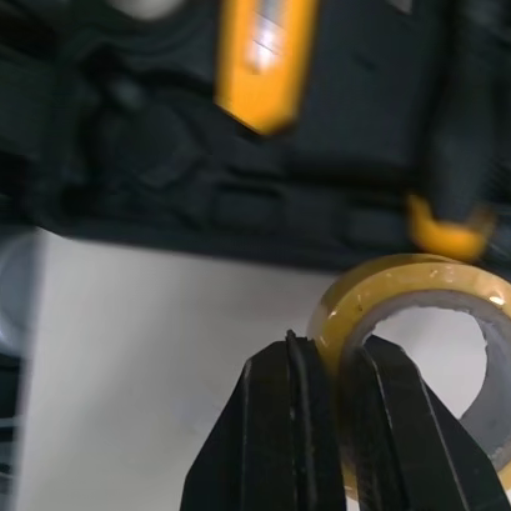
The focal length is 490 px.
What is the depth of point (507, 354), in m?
0.09
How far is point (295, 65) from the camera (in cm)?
15.8
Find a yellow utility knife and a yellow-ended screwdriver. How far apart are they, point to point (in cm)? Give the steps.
Yellow utility knife: pixel (261, 58), depth ~ 15.8 cm
Yellow-ended screwdriver: pixel (447, 225), depth ~ 14.7 cm
Difference across the image ~ 8.0 cm
Depth difference = 15.8 - 14.7 = 1.1 cm
Total distance = sqrt(difference across the image**2 + depth difference**2) = sqrt(8.0**2 + 1.1**2) = 8.1 cm
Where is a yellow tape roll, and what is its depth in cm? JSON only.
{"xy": [461, 281], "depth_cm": 8.7}
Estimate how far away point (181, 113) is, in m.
0.17
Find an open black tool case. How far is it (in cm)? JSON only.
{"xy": [118, 145], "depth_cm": 17.1}
